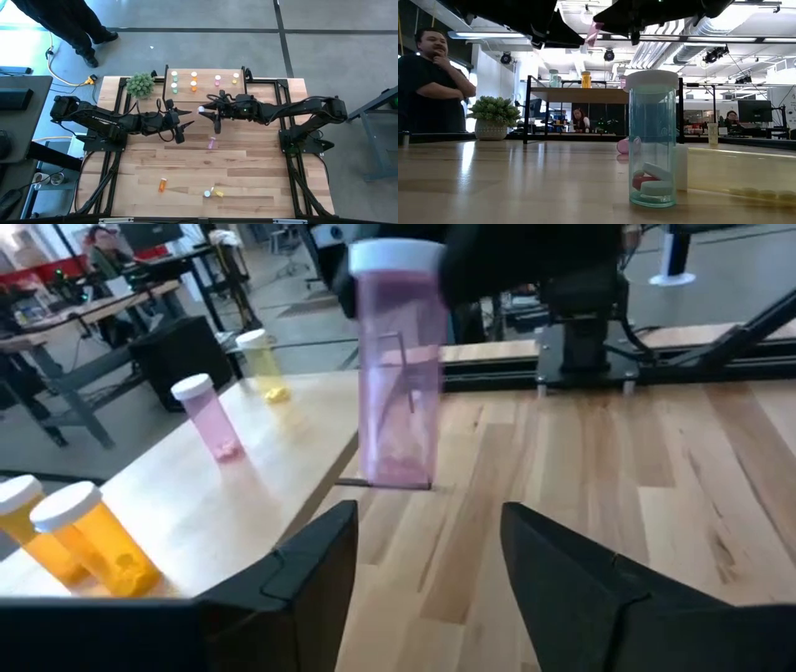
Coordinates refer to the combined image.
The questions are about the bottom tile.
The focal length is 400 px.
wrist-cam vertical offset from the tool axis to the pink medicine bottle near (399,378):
3.4 cm up
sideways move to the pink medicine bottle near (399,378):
1.1 cm left
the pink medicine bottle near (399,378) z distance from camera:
12.1 cm
